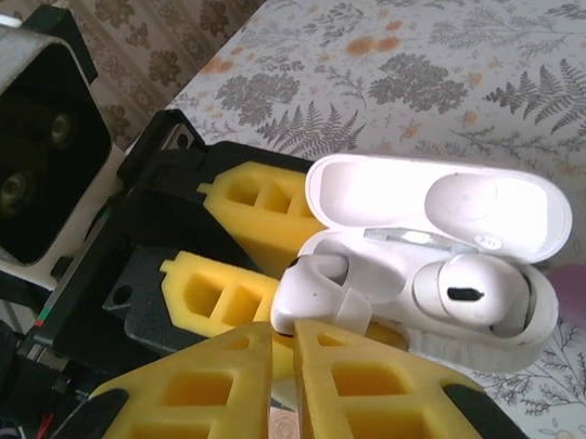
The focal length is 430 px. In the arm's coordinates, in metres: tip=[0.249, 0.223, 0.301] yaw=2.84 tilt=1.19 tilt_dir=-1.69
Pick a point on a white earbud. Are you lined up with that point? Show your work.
White earbud: at (313, 293)
Where the gripper would land if lowered straight down: below the image
Error right in the image ≈ 0.008 m
Error up in the image ≈ 0.009 m
Image right, in the arm's axes = (cos(yaw), sin(yaw)) = (cos(2.84), sin(2.84)) = (-0.955, 0.297)
Image up, in the arm's axes = (-sin(yaw), cos(yaw)) = (-0.297, -0.955)
Move = error right × image right + error up × image up = 0.008 × (-0.955, 0.297) + 0.009 × (-0.297, -0.955) = (-0.010, -0.006) m
New position = tip + move = (0.249, 0.223) + (-0.010, -0.006) = (0.239, 0.217) m
Distance to move = √((-0.010)² + (-0.006)²) = 0.012 m
Lined up (within 0.02 m)? 0.012 < 0.02, so yes
